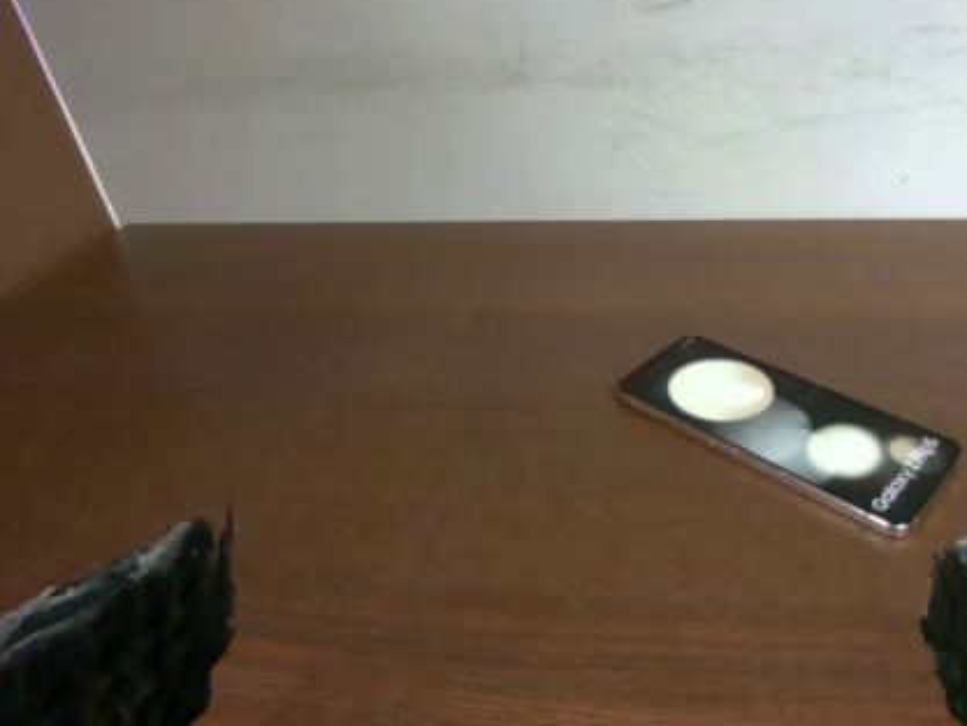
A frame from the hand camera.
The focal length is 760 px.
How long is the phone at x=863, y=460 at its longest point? 16.7cm
